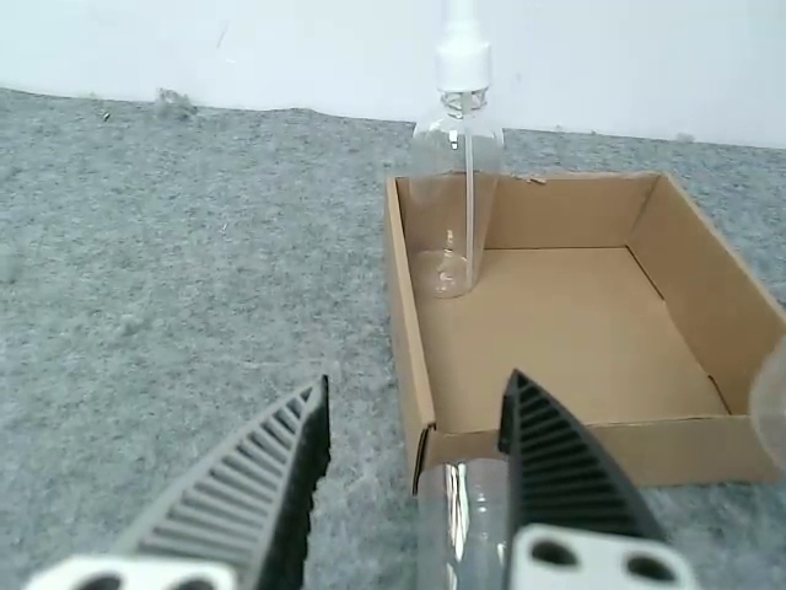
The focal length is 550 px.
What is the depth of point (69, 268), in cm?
28.9
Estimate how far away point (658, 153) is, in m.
0.445
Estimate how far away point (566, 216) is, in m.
0.317
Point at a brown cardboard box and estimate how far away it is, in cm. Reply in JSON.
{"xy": [612, 294], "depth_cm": 30.8}
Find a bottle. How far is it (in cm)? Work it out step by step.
Location: (457, 141)
Endpoints: (413, 143), (501, 154)
Span in pixels = √((501 - 413)² + (154 - 143)²) = 89 px
True span ≈ 4.3 cm
Distance = focal length · true span / span in pixels = 550 · 4.3 / 89 = 26.6 cm
